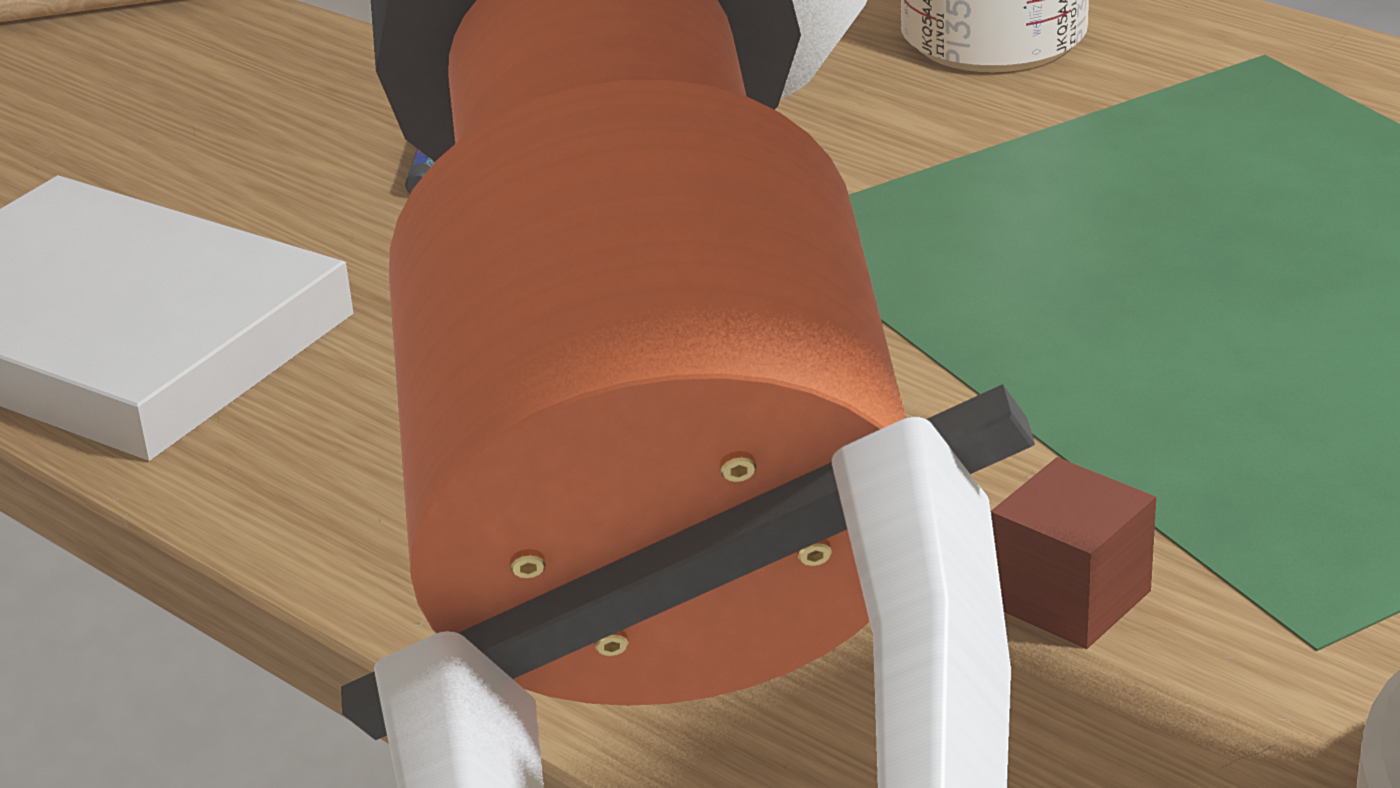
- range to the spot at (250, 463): 787 millimeters
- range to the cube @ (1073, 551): 674 millimeters
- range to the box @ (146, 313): 826 millimeters
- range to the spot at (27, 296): 839 millimeters
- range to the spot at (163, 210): 886 millimeters
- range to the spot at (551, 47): 395 millimeters
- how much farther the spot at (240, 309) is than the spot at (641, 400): 494 millimeters
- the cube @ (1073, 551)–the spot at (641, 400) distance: 363 millimeters
